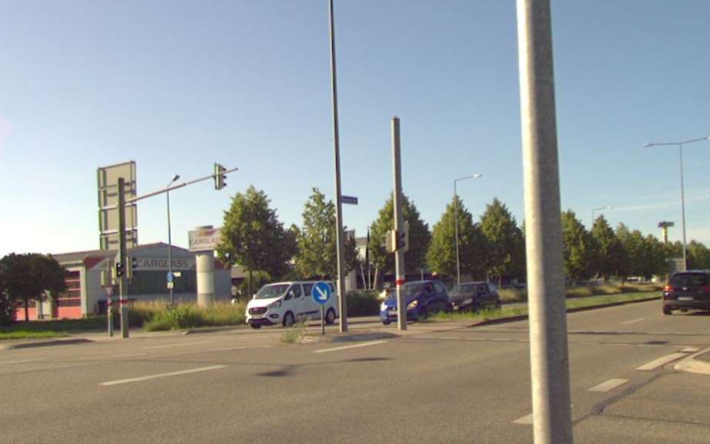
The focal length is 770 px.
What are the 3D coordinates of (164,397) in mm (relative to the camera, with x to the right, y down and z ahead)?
(-2678, 2406, 10580)

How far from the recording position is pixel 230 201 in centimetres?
5005

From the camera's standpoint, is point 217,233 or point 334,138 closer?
point 334,138

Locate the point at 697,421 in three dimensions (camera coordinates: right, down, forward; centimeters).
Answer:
(359, 205, 842)

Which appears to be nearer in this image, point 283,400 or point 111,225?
point 283,400

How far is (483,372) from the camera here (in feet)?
43.4

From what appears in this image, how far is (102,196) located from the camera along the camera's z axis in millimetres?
31346

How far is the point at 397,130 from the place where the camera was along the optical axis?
78.0ft

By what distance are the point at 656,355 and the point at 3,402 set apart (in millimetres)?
12327

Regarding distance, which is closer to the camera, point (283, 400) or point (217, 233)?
point (283, 400)

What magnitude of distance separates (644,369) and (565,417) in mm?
5304

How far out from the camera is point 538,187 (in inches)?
141

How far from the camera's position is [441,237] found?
251 ft

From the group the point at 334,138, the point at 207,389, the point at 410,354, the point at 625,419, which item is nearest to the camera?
the point at 625,419

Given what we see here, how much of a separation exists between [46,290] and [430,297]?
92.0 ft

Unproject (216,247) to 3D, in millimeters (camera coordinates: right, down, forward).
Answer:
(-9453, 1675, 52161)

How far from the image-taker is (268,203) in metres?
51.2

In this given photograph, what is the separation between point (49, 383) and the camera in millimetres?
12586

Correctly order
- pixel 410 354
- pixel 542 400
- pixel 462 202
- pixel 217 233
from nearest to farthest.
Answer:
pixel 542 400 → pixel 410 354 → pixel 217 233 → pixel 462 202

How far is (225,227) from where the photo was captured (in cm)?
4964

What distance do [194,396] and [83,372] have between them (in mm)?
4262

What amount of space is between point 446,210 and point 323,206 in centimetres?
2312

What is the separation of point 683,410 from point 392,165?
15129mm
